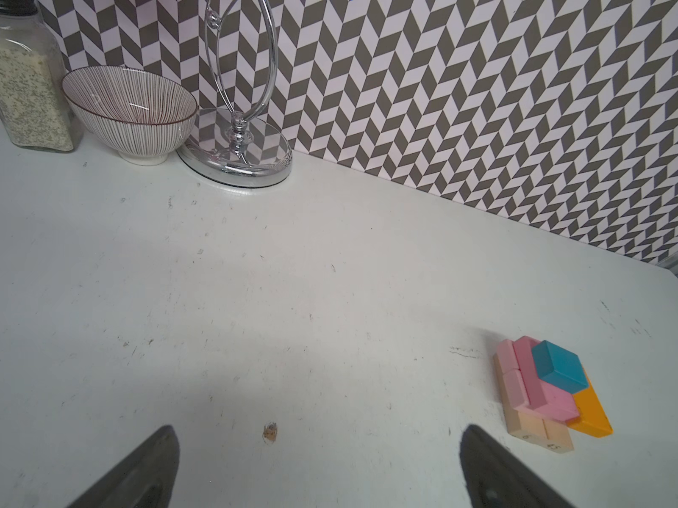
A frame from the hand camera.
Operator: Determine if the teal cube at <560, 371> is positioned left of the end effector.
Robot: nope
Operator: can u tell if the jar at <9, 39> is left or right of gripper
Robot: left
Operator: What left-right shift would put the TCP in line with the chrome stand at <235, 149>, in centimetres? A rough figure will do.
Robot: 9 centimetres left
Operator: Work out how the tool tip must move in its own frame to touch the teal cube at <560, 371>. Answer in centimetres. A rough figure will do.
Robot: 20 centimetres right, 7 centimetres down, 11 centimetres forward
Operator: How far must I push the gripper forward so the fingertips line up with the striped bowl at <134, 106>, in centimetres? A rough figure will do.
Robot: 31 centimetres
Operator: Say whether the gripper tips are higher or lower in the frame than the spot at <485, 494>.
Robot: higher
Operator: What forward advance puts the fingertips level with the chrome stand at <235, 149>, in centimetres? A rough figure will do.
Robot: 31 centimetres
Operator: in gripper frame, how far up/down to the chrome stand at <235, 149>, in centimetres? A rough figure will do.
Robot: 6 centimetres up
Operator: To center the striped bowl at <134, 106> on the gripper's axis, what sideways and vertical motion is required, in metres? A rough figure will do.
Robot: 0.20 metres left, 0.10 metres up
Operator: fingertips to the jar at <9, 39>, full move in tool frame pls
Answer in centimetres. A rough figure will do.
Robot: 23 centimetres left, 14 centimetres up, 22 centimetres forward
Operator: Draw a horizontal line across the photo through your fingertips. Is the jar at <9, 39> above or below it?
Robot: above
